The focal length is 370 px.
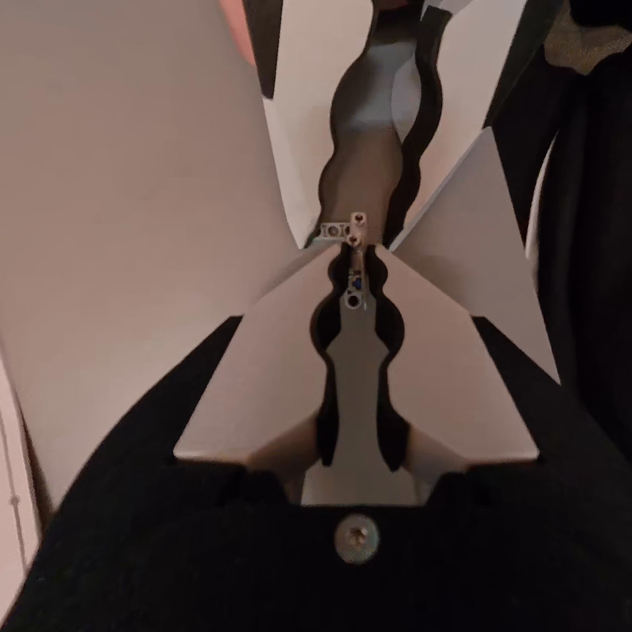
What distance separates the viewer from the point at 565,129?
0.728 feet

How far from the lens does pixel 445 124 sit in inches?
4.71

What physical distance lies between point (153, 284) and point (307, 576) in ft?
0.470

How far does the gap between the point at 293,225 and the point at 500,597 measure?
0.430 feet

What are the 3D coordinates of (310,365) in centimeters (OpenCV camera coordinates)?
(0.0, 1.0, 8.4)

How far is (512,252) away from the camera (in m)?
0.179

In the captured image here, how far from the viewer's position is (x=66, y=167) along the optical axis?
0.160m

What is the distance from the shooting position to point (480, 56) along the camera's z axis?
106mm

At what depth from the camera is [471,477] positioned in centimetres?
6.2

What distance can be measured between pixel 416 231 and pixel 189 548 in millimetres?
156

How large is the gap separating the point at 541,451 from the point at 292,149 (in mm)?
109

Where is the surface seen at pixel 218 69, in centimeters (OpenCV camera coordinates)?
(-4.2, -11.1, 16.1)

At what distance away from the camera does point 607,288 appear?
7.50 inches

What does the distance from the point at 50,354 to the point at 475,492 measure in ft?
0.559

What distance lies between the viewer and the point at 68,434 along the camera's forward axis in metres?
0.170

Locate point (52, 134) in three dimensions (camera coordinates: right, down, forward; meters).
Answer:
(-0.106, -0.076, 0.158)

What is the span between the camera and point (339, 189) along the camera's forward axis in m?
0.170

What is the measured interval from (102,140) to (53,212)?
0.036 m
